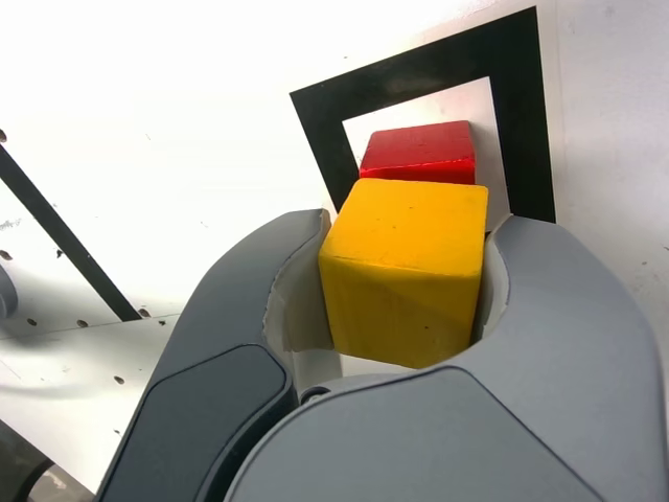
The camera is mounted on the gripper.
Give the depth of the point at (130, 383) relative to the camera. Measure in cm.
34.7 cm.
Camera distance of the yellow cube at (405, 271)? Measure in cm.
That's 9.6 cm.
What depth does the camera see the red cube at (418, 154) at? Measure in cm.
Somewhere near 14.9 cm.
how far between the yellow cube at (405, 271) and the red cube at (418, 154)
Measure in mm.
Looks like 68 mm.
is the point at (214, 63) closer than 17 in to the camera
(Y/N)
Y
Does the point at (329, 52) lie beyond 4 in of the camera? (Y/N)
Y
